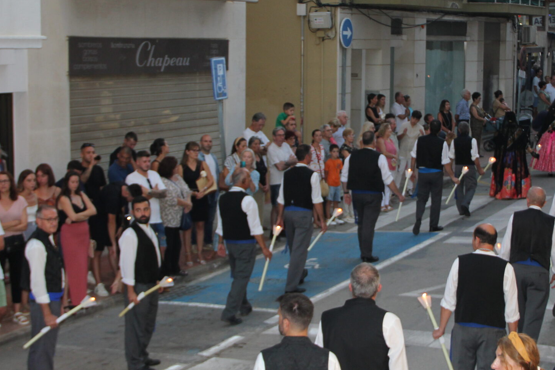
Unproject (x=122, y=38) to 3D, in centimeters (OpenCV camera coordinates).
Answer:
(-256, -241, 1481)

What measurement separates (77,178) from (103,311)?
1.71m

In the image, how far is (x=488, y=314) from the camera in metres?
6.68

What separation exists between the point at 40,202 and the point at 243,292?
2.49 meters

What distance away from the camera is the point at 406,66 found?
79.3 feet

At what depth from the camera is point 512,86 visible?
1228 inches

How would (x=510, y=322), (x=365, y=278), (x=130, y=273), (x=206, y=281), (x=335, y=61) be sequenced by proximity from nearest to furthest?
1. (x=365, y=278)
2. (x=510, y=322)
3. (x=130, y=273)
4. (x=206, y=281)
5. (x=335, y=61)

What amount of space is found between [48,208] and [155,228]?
381cm

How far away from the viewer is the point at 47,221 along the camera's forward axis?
7.78 meters

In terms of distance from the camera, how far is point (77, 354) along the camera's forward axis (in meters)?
9.26

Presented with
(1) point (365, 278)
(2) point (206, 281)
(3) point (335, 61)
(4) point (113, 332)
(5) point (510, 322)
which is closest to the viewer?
(1) point (365, 278)

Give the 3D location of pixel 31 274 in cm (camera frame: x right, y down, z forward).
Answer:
(-206, 75, 760)

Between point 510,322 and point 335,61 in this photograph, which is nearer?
point 510,322

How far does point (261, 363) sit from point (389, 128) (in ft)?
34.8

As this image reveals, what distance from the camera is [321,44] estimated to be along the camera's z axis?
20769 millimetres

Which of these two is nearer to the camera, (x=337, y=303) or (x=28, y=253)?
(x=28, y=253)

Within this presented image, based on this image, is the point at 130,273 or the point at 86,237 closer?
the point at 130,273

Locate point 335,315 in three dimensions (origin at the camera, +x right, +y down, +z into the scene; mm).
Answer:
(352, 788, 5447)

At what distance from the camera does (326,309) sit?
33.8 feet

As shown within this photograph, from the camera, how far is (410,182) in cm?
1826

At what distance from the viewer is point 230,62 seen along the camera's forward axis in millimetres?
17707

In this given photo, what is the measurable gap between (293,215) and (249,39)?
1123cm

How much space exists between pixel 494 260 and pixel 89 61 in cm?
912
